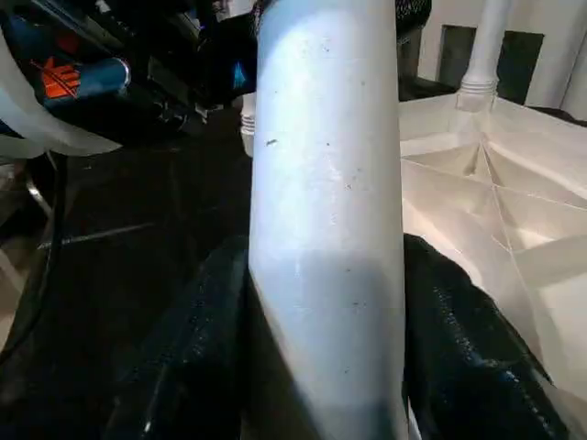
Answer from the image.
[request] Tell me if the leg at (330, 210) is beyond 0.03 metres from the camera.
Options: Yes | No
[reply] Yes
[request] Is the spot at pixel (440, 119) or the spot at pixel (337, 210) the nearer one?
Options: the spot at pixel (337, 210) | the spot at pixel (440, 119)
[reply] the spot at pixel (337, 210)
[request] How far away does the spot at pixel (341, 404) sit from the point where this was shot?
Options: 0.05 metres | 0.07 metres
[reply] 0.07 metres
